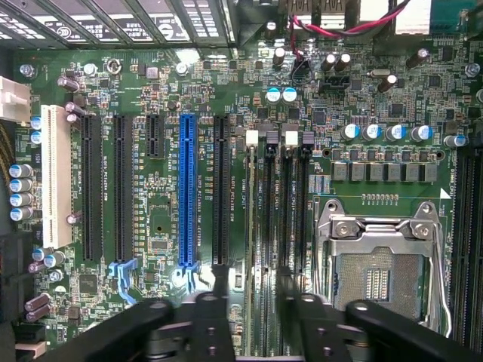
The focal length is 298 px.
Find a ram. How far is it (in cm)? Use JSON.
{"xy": [250, 243], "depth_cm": 18.3}
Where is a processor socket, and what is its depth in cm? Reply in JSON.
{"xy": [376, 271], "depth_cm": 17.9}
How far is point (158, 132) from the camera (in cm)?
17.9
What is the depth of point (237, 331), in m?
0.19
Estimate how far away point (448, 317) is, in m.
0.17
